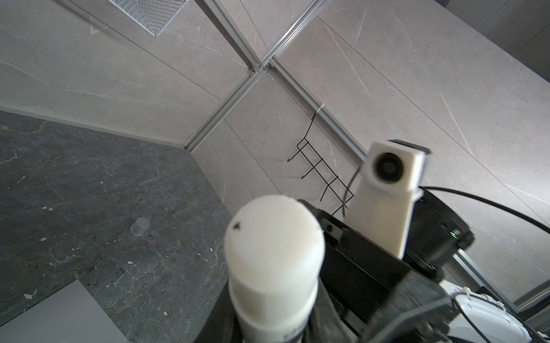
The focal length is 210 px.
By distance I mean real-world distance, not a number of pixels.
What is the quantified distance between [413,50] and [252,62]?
523 mm

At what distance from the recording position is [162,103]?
2.056ft

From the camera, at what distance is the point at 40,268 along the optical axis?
0.916 ft

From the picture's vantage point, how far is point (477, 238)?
570 mm

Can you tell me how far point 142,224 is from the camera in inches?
16.52

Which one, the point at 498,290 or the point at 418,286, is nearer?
the point at 418,286

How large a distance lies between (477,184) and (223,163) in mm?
816

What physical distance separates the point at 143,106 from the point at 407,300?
2.310ft

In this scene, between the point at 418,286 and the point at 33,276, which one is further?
the point at 33,276

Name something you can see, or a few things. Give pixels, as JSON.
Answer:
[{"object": "small clear cap", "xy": [140, 226]}, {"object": "white glue stick", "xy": [273, 244]}]

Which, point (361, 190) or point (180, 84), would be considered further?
point (180, 84)

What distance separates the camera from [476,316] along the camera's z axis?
0.31 m

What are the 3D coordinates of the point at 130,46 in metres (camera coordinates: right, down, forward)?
(-0.331, -0.267, 0.458)

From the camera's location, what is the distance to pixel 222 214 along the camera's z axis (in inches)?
27.94

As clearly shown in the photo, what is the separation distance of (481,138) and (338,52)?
0.49 meters

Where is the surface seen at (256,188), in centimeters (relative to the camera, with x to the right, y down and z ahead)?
(-7.1, 5.9, 78.7)

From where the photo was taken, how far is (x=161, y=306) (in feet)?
1.21

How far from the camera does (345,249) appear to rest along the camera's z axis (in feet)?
0.54
